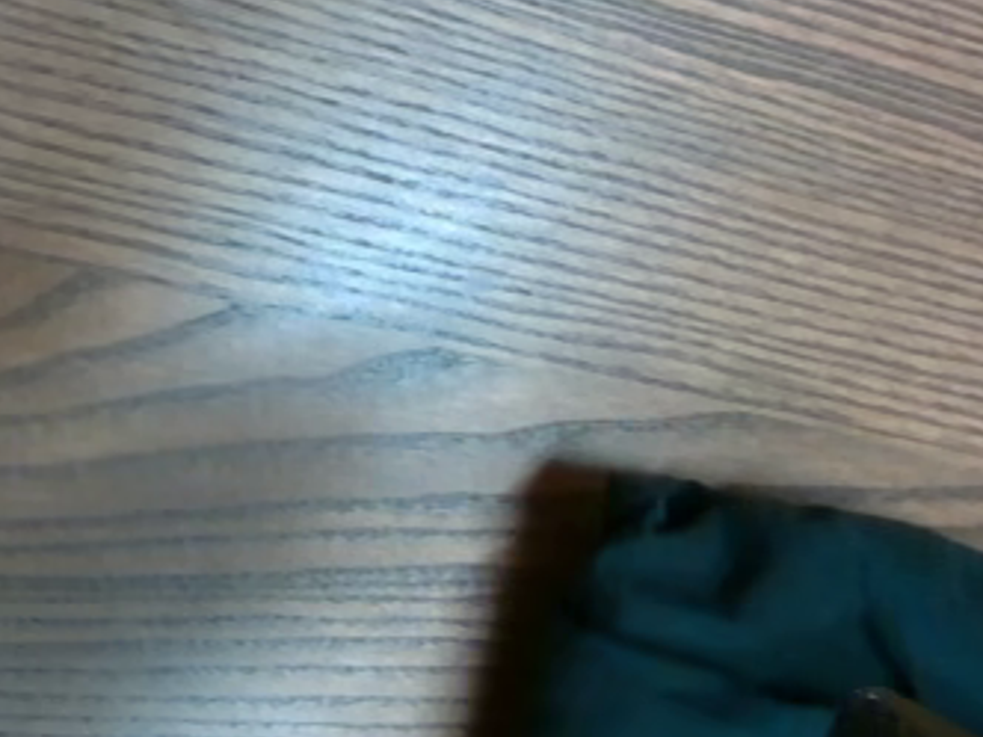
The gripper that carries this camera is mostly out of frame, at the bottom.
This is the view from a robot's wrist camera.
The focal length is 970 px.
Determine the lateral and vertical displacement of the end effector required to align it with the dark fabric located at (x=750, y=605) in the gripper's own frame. right by 9 cm / down by 8 cm
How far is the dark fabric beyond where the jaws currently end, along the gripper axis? 12 cm
